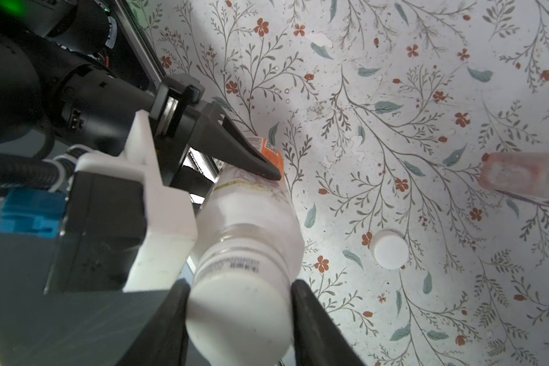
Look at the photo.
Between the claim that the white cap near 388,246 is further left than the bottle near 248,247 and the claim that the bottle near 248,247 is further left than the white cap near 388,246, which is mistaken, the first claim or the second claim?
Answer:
The first claim.
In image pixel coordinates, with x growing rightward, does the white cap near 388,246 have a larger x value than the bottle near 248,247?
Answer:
Yes.
